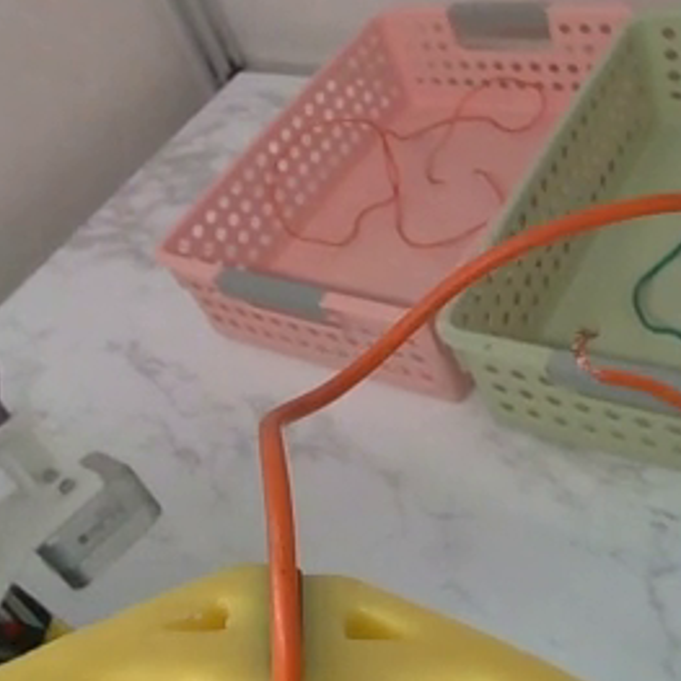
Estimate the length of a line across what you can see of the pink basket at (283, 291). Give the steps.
Actual size ≈ 31.0 cm
Edge pixels: (231, 335), (546, 5)
Apparent size = √((546 − 231)² + (335 − 5)²) = 456 px
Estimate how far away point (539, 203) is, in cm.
56.7
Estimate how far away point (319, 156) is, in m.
0.750
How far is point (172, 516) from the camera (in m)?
0.587
